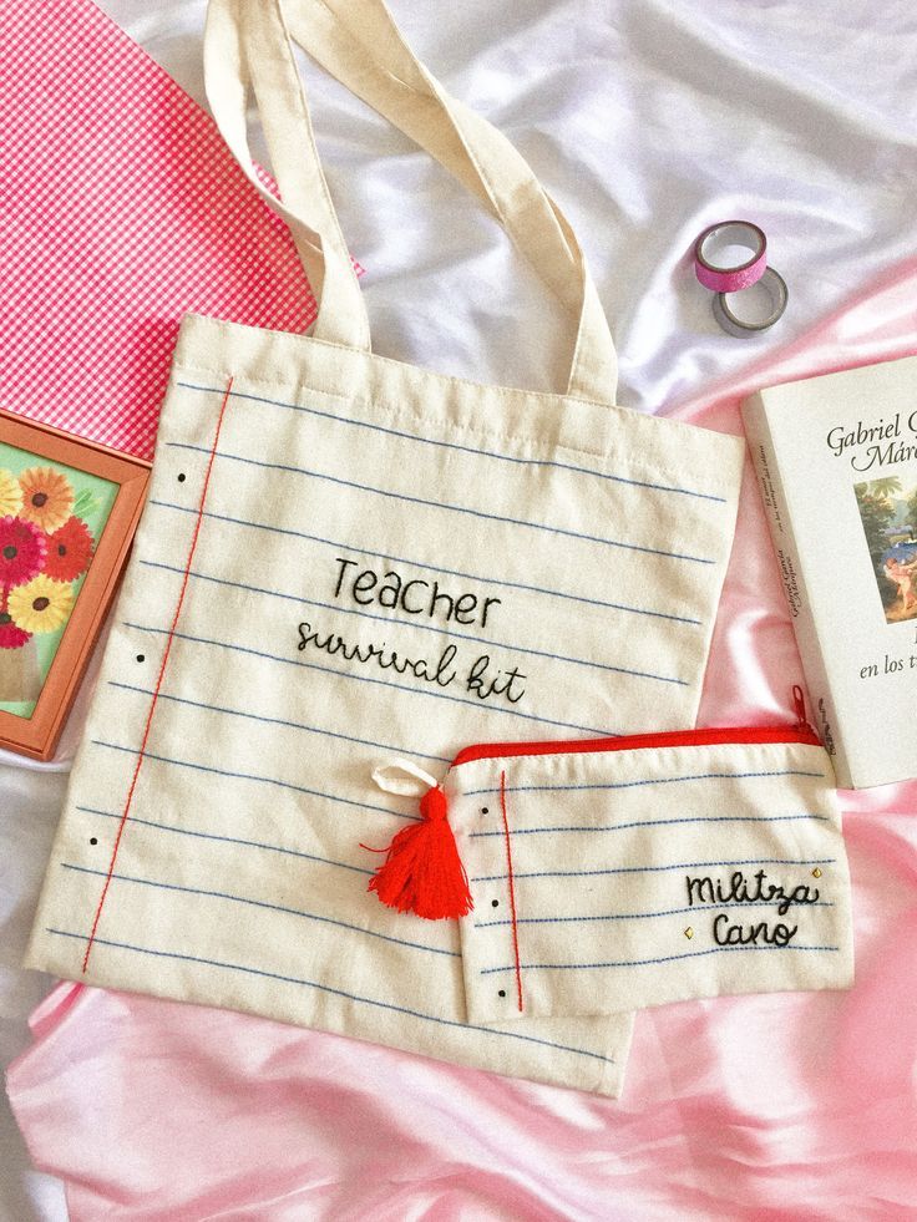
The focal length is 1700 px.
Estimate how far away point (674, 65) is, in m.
1.036
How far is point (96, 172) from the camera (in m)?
1.010
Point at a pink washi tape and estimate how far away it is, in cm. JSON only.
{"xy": [724, 255], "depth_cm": 102.6}
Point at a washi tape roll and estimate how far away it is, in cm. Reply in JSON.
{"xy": [743, 318], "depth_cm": 102.5}
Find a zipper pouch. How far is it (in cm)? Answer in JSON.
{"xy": [632, 870], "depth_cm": 96.4}
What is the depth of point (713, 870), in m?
0.969
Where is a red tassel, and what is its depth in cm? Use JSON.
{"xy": [425, 867], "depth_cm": 94.3}
